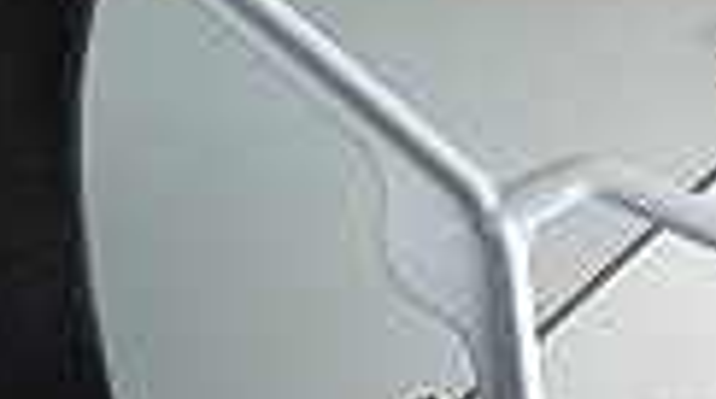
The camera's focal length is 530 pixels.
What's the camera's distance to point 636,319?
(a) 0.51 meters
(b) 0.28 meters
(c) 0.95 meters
(b) 0.28 meters
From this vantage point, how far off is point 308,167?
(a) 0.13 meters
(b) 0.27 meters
(b) 0.27 meters
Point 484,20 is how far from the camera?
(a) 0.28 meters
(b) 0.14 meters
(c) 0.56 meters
(a) 0.28 meters
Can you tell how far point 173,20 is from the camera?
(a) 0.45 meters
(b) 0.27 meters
(b) 0.27 meters
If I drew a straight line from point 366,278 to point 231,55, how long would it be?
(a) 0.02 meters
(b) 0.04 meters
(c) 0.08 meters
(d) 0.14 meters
(d) 0.14 meters
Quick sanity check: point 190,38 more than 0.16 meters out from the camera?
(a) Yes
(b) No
(a) Yes
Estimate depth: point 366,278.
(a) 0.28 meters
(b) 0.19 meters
(a) 0.28 meters
